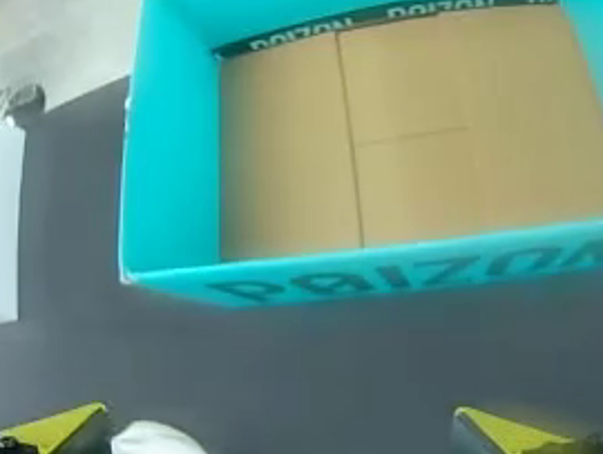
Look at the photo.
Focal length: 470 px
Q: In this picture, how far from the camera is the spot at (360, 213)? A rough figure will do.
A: roughly 42 cm
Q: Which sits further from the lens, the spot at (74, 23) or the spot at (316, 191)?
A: the spot at (74, 23)
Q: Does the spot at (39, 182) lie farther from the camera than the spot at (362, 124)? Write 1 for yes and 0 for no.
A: 1
